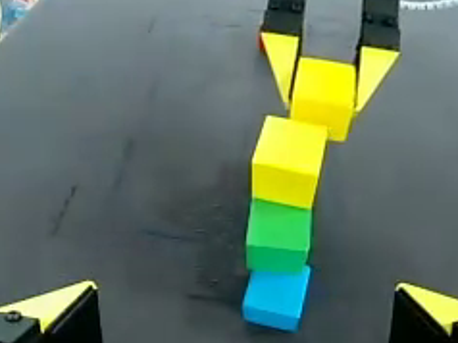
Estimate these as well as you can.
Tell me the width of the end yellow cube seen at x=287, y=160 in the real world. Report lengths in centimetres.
about 3.0 cm
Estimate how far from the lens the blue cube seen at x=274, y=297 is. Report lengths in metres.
about 0.196 m
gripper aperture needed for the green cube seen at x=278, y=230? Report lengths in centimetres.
about 3.0 cm
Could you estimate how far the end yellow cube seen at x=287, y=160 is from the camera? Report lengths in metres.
about 0.182 m
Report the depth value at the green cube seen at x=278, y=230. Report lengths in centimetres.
about 19.0 cm
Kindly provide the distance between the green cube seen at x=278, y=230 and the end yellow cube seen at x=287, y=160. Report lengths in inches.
about 1.4 in
